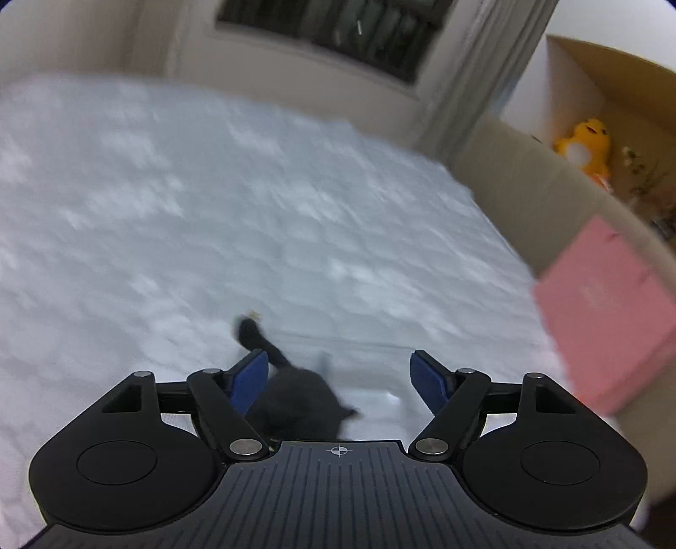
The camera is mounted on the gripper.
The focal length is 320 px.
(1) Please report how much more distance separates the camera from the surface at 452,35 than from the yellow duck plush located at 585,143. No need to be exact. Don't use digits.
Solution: Forty-five centimetres
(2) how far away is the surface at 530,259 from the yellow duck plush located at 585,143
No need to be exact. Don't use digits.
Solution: Eighty-two centimetres
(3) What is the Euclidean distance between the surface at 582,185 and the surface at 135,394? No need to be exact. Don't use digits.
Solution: One hundred one centimetres
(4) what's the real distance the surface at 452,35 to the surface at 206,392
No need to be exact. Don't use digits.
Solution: Two hundred twenty-four centimetres
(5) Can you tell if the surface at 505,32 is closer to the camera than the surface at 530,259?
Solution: No
